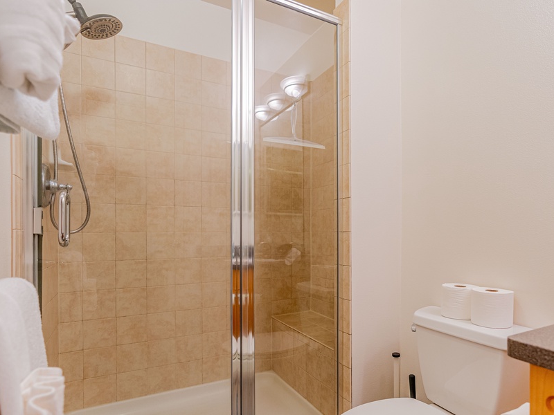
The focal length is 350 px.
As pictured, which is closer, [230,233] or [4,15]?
[4,15]

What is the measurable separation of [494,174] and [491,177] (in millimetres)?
14

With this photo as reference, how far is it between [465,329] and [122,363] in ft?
4.92

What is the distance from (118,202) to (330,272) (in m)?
1.03

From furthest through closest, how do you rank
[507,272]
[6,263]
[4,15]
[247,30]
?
[247,30] > [507,272] > [6,263] > [4,15]

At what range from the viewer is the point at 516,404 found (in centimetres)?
109

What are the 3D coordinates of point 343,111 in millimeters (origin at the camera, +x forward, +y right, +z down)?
(1633, 315, -452)

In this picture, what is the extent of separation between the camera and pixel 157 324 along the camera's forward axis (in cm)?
172

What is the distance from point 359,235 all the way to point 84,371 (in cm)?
139

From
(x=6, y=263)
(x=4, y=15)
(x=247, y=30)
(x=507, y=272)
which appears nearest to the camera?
(x=4, y=15)

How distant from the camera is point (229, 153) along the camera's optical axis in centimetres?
152

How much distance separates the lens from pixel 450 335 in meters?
1.23

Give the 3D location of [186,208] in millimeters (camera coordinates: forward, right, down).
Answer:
(1701, -423, 5)

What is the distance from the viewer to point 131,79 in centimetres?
168

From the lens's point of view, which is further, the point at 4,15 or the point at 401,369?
the point at 401,369

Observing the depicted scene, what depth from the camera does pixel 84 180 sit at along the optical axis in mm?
1571

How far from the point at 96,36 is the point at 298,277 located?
134 centimetres

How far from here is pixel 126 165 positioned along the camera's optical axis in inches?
65.2

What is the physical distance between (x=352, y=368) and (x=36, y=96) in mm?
1536

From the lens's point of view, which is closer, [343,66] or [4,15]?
[4,15]

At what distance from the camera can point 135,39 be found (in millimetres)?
1672

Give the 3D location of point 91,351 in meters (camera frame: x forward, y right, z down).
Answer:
(1.67, -0.84, 0.66)

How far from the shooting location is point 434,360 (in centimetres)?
130
